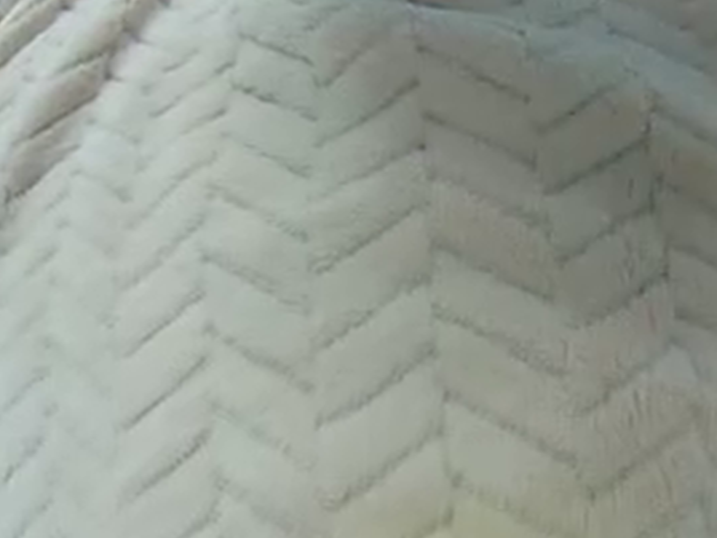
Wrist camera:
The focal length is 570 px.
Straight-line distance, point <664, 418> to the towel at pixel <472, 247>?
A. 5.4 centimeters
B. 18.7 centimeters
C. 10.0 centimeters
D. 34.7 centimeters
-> A. 5.4 centimeters
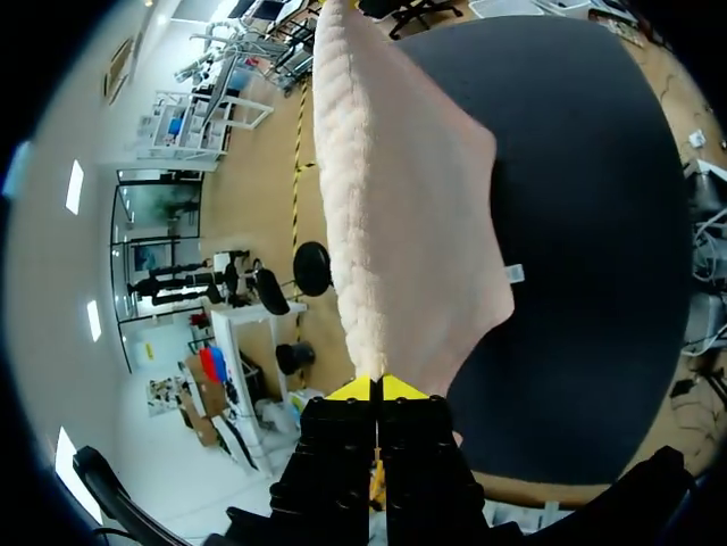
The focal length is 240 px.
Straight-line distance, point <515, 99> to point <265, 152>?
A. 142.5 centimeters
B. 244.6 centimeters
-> B. 244.6 centimeters
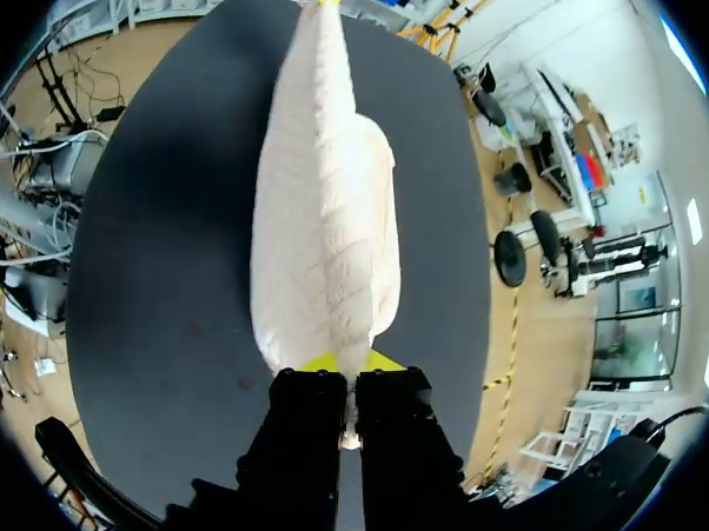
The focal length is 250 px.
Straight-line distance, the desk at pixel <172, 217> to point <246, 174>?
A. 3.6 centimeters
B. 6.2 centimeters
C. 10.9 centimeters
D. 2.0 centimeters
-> C. 10.9 centimeters
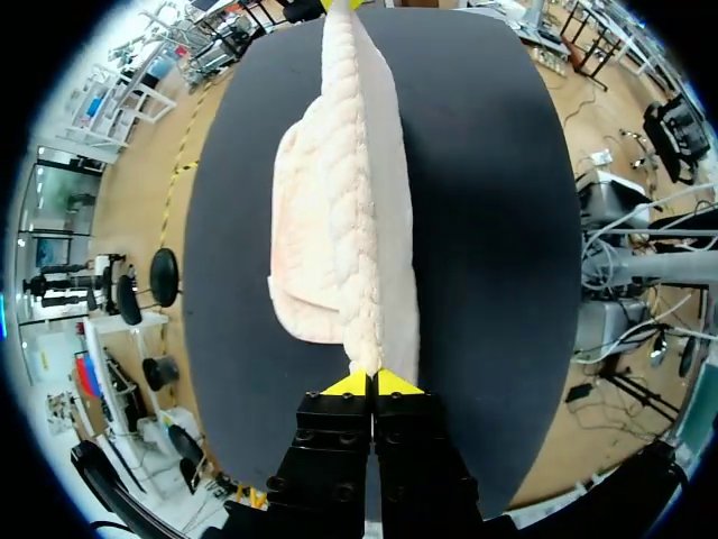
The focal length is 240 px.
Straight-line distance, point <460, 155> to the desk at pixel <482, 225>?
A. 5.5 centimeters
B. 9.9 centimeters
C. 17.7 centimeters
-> B. 9.9 centimeters
